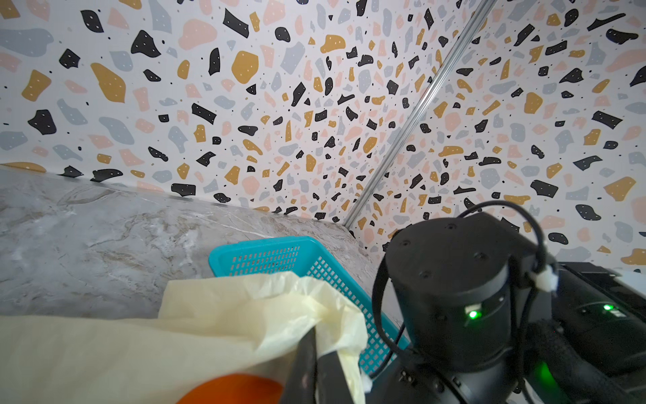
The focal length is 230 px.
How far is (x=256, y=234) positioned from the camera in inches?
23.95

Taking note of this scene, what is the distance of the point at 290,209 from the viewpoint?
832 millimetres

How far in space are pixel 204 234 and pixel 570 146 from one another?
37.68 inches

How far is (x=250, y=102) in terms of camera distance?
56.2 centimetres

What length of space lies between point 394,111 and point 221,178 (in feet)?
2.081

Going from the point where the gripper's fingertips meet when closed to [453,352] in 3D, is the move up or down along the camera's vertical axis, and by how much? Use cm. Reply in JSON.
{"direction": "down", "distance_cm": 1.8}

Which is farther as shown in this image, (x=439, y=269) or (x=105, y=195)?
(x=105, y=195)

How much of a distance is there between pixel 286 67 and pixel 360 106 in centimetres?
27.7

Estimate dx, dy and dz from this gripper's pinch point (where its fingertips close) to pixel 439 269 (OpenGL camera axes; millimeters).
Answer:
(62, 25, -20)

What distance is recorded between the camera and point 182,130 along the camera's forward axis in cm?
52.0

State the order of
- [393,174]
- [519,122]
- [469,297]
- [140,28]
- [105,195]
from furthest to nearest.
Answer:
1. [393,174]
2. [519,122]
3. [105,195]
4. [140,28]
5. [469,297]

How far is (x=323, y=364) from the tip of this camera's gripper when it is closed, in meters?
0.022

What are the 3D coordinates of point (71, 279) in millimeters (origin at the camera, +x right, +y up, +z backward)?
(-338, -83, -308)

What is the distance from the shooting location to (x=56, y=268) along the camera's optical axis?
30.9 cm

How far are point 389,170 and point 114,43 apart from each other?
2.827 feet

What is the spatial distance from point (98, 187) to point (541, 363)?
677 millimetres

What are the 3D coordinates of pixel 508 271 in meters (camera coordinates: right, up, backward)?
(0.091, -0.026, -0.108)

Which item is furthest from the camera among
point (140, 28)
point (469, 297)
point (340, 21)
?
point (340, 21)

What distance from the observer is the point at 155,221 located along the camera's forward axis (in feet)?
1.521

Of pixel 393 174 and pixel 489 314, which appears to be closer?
pixel 489 314

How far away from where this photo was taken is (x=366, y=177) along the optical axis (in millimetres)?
956

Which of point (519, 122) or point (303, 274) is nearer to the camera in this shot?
point (303, 274)

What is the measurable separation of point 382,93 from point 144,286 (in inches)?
31.00

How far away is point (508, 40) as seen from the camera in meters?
0.710

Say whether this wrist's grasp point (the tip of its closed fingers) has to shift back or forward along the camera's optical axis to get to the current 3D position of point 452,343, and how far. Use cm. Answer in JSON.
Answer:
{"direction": "forward", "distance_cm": 2.2}

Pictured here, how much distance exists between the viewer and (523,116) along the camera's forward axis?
675 mm

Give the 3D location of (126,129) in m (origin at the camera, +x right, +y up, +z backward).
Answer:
(-0.398, 0.164, -0.466)
